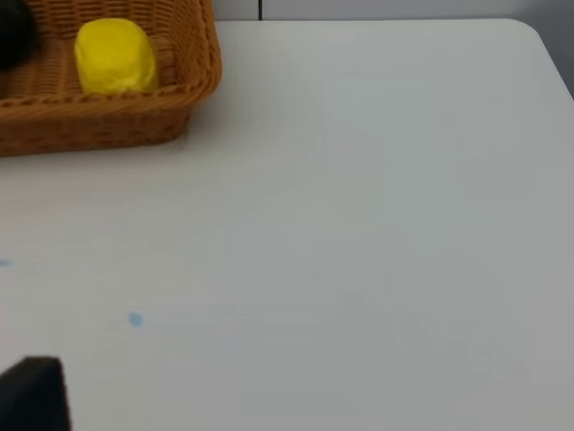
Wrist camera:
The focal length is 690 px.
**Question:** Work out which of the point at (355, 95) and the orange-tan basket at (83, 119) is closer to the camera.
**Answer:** the orange-tan basket at (83, 119)

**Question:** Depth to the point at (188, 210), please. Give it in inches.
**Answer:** 20.0 inches

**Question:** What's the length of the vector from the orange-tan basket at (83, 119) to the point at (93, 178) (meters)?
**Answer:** 0.048 meters

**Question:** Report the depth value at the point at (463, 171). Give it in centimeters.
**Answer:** 54.5 centimeters

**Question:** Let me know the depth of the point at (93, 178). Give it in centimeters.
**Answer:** 52.8 centimeters

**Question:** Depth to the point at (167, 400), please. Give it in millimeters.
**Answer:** 407 millimeters

